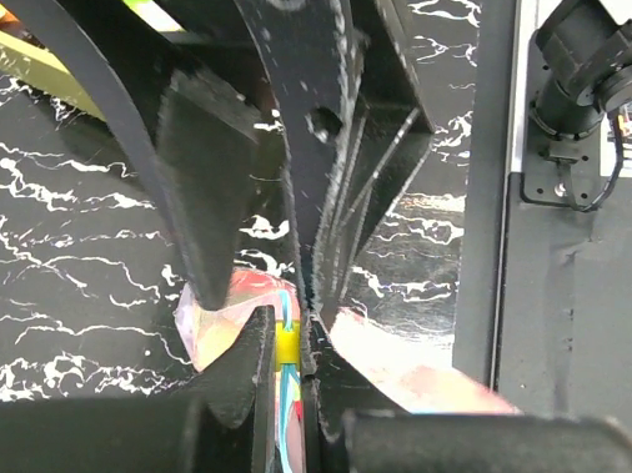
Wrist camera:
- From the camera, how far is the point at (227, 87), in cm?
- 16.9 cm
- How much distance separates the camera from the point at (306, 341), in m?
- 0.127 m
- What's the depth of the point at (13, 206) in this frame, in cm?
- 53.8 cm
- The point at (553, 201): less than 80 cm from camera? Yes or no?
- Yes
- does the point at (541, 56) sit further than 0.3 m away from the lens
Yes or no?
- Yes
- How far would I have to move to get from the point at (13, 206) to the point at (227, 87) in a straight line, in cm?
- 48.5 cm
